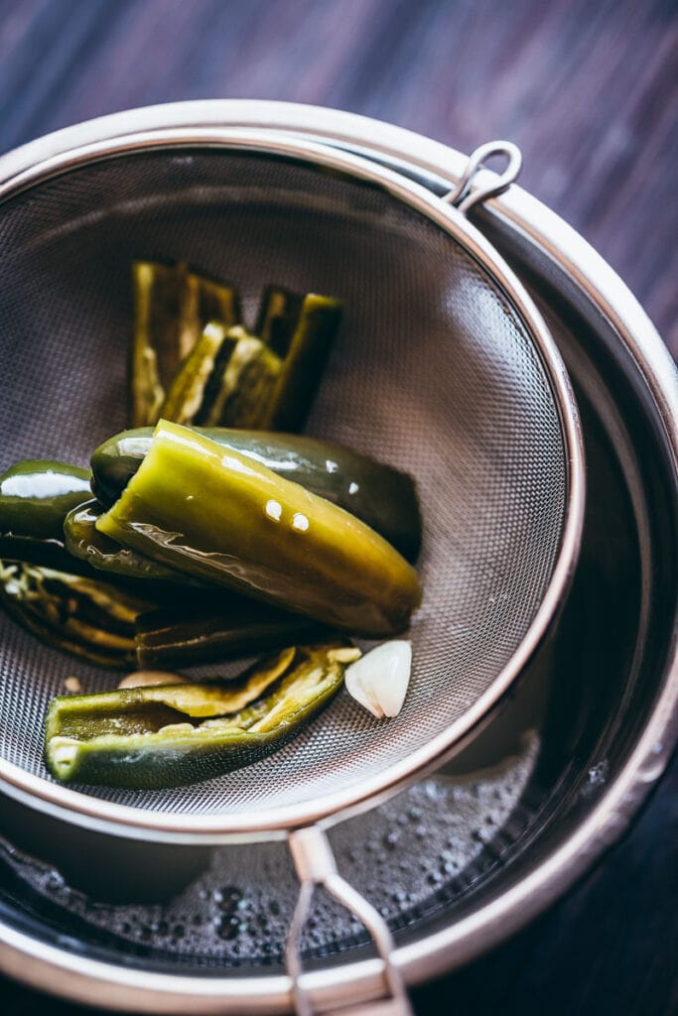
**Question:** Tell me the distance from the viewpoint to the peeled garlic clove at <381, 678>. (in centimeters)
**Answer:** 26.2 centimeters

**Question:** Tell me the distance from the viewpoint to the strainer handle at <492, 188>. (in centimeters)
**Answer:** 25.6 centimeters

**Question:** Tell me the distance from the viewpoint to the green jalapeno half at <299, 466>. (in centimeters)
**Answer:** 26.1 centimeters

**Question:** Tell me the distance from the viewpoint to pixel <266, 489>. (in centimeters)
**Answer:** 24.4 centimeters

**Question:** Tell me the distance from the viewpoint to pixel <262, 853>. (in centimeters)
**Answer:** 26.9 centimeters

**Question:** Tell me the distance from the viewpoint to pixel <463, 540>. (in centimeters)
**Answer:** 27.4 centimeters

